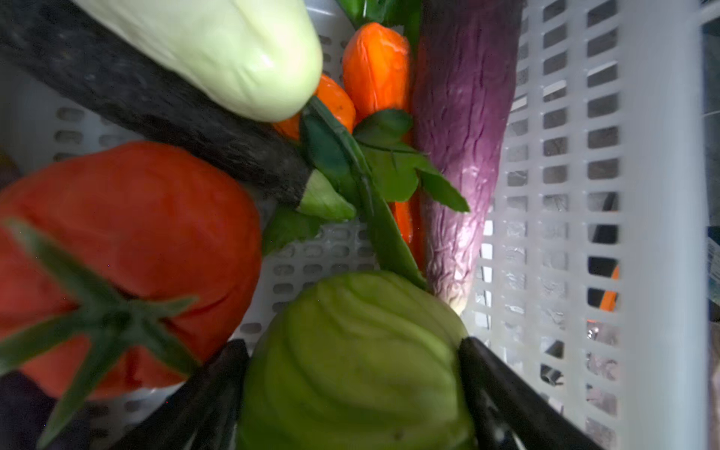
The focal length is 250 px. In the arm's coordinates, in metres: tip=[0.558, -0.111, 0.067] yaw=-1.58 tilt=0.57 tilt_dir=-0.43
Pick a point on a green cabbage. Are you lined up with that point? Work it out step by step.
Green cabbage: pixel (350, 370)
Going straight down, the gripper lands at: (352, 356)
Gap right in the picture ~ -0.006 m
Gap up in the picture ~ 0.008 m (measured parallel to the ground, though from here the point appears below the landing spot)
Picture right, in the arm's axes = (cos(yaw), sin(yaw)) = (cos(-1.58), sin(-1.58)) = (-0.009, -1.000)
Picture up, in the arm's axes = (-sin(yaw), cos(yaw)) = (1.000, -0.009)
Move = gap right * picture right + gap up * picture up = -0.006 * (-0.009, -1.000) + 0.008 * (1.000, -0.009) = (0.008, 0.006) m
New position = tip + move = (0.558, -0.111) + (0.008, 0.006) = (0.566, -0.105) m
Length of the move = sqrt(0.008**2 + 0.006**2) = 0.010 m
Lined up (within 0.02 m)? 0.010 < 0.02, so yes
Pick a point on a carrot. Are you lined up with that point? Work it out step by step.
Carrot: pixel (376, 66)
Going straight down, the gripper lands at: (352, 356)
Gap right in the picture ~ 0.013 m
Gap up in the picture ~ 0.110 m
Picture right, in the arm's axes = (cos(yaw), sin(yaw)) = (cos(-1.58), sin(-1.58)) = (-0.009, -1.000)
Picture up, in the arm's axes = (-sin(yaw), cos(yaw)) = (1.000, -0.009)
Move = gap right * picture right + gap up * picture up = 0.013 * (-0.009, -1.000) + 0.110 * (1.000, -0.009) = (0.110, -0.014) m
New position = tip + move = (0.558, -0.111) + (0.110, -0.014) = (0.668, -0.125) m
Length of the move = sqrt(0.110**2 + (-0.014)**2) = 0.111 m
Lined up (within 0.02 m)? 0.111 >= 0.02, so no
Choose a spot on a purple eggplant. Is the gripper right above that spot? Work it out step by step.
Purple eggplant: pixel (459, 136)
Going straight down, the gripper lands at: (352, 356)
Gap right in the picture ~ 0.042 m
Gap up in the picture ~ 0.078 m
Picture right, in the arm's axes = (cos(yaw), sin(yaw)) = (cos(-1.58), sin(-1.58)) = (-0.009, -1.000)
Picture up, in the arm's axes = (-sin(yaw), cos(yaw)) = (1.000, -0.009)
Move = gap right * picture right + gap up * picture up = 0.042 * (-0.009, -1.000) + 0.078 * (1.000, -0.009) = (0.078, -0.043) m
New position = tip + move = (0.558, -0.111) + (0.078, -0.043) = (0.636, -0.154) m
Length of the move = sqrt(0.078**2 + (-0.043)**2) = 0.089 m
Lined up (within 0.02 m)? 0.089 >= 0.02, so no
